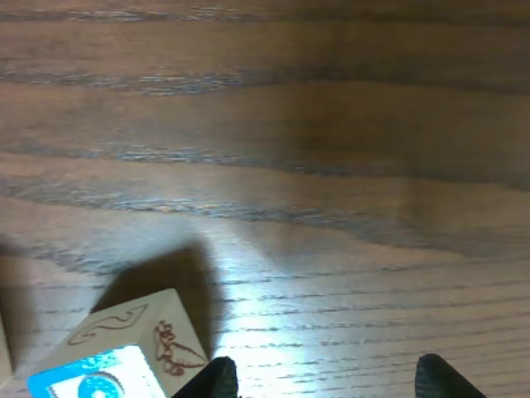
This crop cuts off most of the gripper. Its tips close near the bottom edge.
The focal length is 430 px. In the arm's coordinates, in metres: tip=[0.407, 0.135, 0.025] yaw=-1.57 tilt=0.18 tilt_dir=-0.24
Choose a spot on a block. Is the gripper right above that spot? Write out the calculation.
Block: at (129, 356)
Where the gripper would land: (315, 317)
Offset right in the picture ≈ -0.042 m
Offset up in the picture ≈ 0.007 m (as if seen from straight overhead; perspective puts the point's pixel below the landing spot)
Picture right, in the arm's axes = (cos(yaw), sin(yaw)) = (cos(-1.57), sin(-1.57)) = (0.001, -1.000)
Picture up, in the arm's axes = (-sin(yaw), cos(yaw)) = (1.000, 0.001)
Move = offset right * picture right + offset up * picture up = -0.042 * (0.001, -1.000) + 0.007 * (1.000, 0.001) = (0.007, 0.042) m
New position = tip + move = (0.407, 0.135) + (0.007, 0.042) = (0.414, 0.177) m
Length of the move = sqrt(0.007^2 + 0.042^2) = 0.043 m
Lined up (within 0.02 m)? 0.043 >= 0.02, so no
